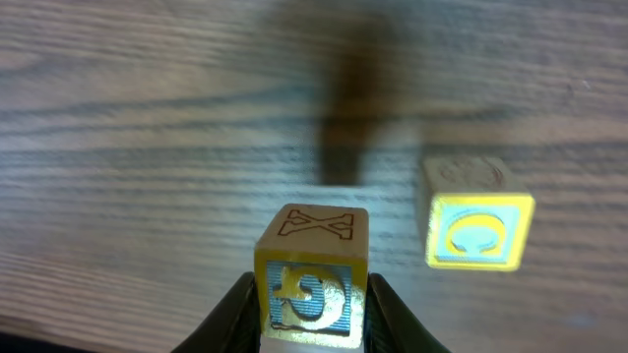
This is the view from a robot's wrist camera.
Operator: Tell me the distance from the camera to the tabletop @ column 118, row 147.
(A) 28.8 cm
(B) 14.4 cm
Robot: B
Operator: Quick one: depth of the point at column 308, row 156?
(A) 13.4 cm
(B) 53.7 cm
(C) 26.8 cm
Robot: A
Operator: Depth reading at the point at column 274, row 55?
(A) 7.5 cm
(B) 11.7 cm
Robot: B
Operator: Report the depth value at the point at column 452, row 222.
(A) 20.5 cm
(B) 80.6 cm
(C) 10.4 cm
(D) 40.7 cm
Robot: C
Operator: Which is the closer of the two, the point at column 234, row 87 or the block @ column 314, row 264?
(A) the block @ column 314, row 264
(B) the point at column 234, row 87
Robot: A
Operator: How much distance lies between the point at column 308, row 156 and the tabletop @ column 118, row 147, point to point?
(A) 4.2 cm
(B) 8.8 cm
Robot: B
